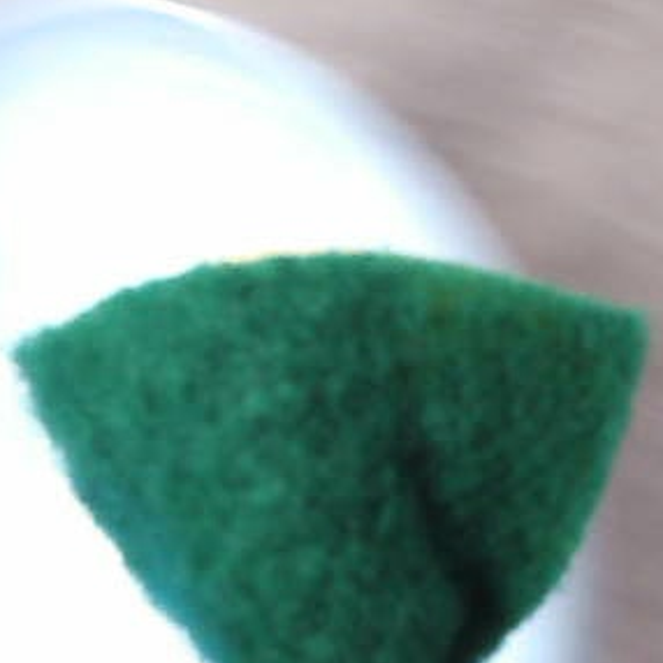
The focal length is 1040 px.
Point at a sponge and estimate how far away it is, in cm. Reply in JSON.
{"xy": [344, 455], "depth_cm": 9.4}
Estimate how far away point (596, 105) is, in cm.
40.0
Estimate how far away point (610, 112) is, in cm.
39.7
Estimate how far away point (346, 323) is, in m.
0.096
